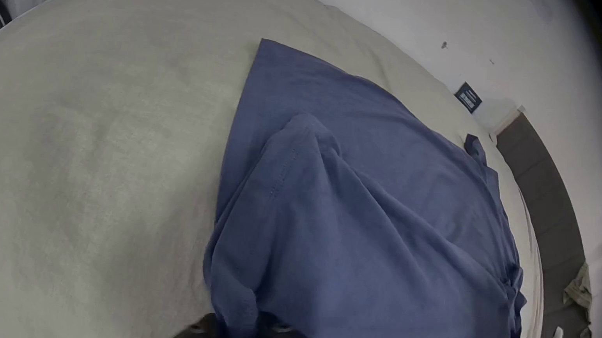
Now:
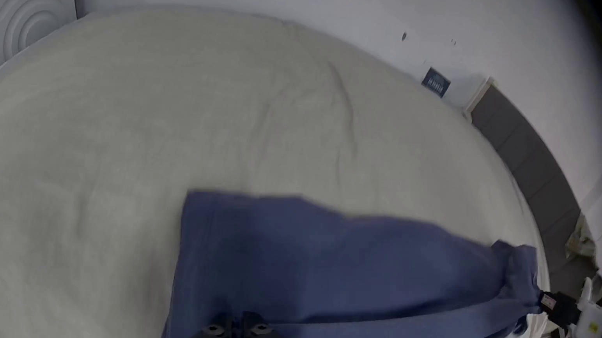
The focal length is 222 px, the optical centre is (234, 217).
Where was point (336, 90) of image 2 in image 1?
[378, 76]
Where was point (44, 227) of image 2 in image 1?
[50, 155]
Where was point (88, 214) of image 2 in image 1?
[104, 144]
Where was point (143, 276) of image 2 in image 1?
[160, 219]
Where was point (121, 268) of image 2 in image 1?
[135, 207]
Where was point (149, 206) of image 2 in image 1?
[178, 143]
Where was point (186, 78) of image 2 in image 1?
[229, 32]
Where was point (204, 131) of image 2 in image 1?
[245, 81]
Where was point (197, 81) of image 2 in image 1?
[240, 36]
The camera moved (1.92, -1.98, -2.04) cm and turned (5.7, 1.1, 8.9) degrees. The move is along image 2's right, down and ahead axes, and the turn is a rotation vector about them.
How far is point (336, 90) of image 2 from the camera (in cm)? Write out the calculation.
Same point in image 1: (378, 76)
Lens distortion: too large to triangulate
Estimated depth ≈ 31.5 cm
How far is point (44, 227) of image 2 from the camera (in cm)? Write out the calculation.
Same point in image 1: (50, 155)
Lens distortion: too large to triangulate
Estimated depth ≈ 13.8 cm
